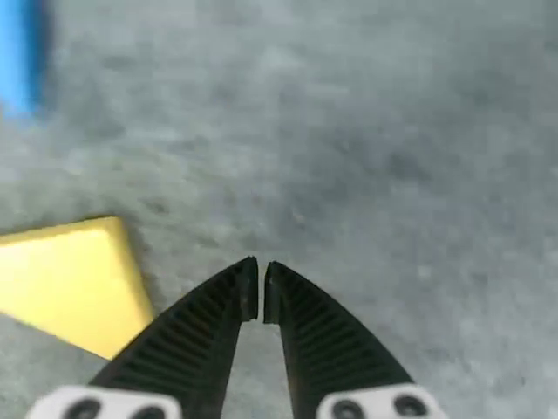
Could you estimate how far the yellow triangle @ (75, 284) is from the camera in centimeters? Reply in plain English.
Roughly 13.2 centimetres from the viewpoint.
Which has the larger depth value, the point at (520, 92) or the point at (164, 285)? Reply in plain English.
The point at (164, 285) is the farther one.
distance camera the point at (404, 30)
Report lengths in centimeters. Reply in plain English.
It's 10.5 centimetres away.
What distance is the point at (434, 70) from the camera at in centimeters? Reply in plain English.
Its depth is about 11.0 centimetres.
How far off is the point at (410, 96) from whoever took this picture in centimeters? Reply in plain English.
11.3 centimetres, roughly.
Give me the depth of the point at (261, 202). Report lengths in centimeters. Reply in plain English.
That's 12.8 centimetres.
Range to the point at (332, 158) in centimeters? Reply in plain English.
About 12.1 centimetres.
